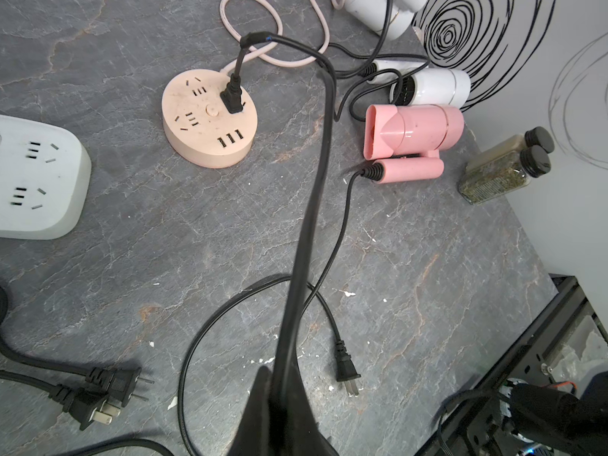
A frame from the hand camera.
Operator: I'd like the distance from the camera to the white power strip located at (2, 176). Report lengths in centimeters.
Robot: The white power strip located at (2, 176) sits about 18.9 centimeters away.
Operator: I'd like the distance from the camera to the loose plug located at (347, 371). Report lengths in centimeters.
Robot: The loose plug located at (347, 371) sits about 28.5 centimeters away.
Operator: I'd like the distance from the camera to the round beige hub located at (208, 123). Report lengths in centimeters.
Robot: The round beige hub located at (208, 123) sits about 28.3 centimeters away.
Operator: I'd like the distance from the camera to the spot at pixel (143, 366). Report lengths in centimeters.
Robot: The spot at pixel (143, 366) sits about 22.2 centimeters away.
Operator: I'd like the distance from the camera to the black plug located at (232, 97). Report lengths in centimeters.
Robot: The black plug located at (232, 97) sits about 28.4 centimeters away.
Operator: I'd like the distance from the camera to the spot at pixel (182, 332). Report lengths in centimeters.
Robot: The spot at pixel (182, 332) sits about 24.3 centimeters away.
